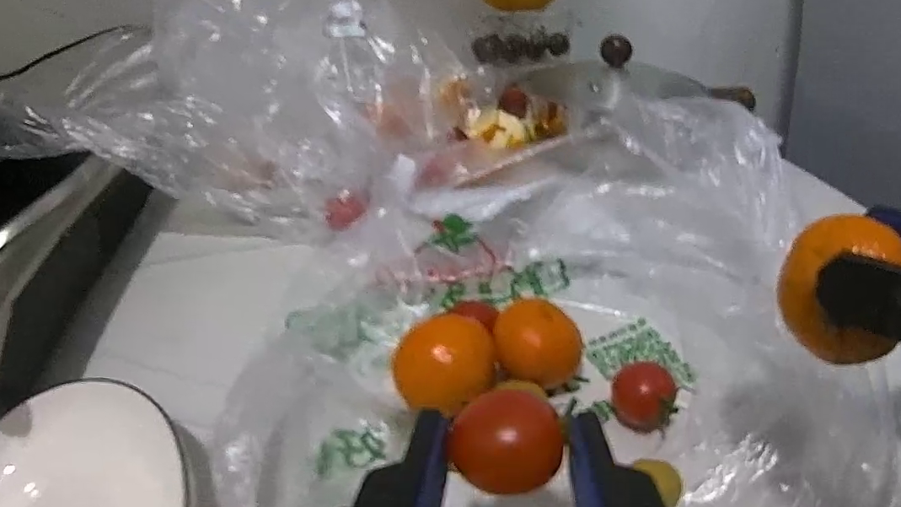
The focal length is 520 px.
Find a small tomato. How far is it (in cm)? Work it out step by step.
Location: (644, 394)
Edge pixels: (627, 427), (657, 362)
Span in the image = √((657 − 627)² + (427 − 362)²) = 72 px
True span ≈ 2.9 cm
Depth = focal length × true span ÷ span in the image = 520 × 2.9 ÷ 72 = 20.9 cm
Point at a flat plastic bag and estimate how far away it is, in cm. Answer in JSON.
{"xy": [719, 293], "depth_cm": 26.1}
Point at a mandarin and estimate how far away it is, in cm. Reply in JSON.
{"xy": [802, 291], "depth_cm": 12.6}
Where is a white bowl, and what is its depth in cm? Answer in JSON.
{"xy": [78, 478], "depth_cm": 17.5}
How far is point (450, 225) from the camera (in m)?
0.278
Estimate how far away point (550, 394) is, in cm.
23.0
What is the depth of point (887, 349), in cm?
11.8
